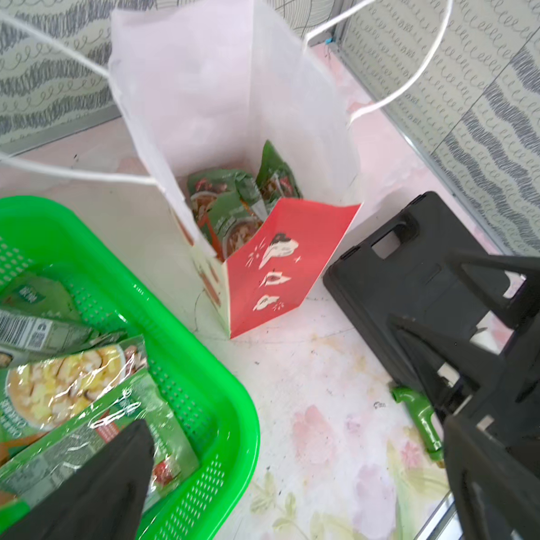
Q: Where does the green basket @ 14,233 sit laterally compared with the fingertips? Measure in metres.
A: 0.318 m to the left
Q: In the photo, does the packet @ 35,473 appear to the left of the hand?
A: yes
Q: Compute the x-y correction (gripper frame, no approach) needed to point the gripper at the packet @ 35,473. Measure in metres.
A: 0.255 m to the left / 0.215 m down
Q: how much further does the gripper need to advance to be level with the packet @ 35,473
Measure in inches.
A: approx. 4.4 in
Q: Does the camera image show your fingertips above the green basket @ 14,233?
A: no
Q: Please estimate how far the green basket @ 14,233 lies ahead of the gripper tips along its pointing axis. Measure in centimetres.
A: approx. 25.4 cm
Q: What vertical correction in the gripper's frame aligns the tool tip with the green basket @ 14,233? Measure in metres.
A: 0.037 m down
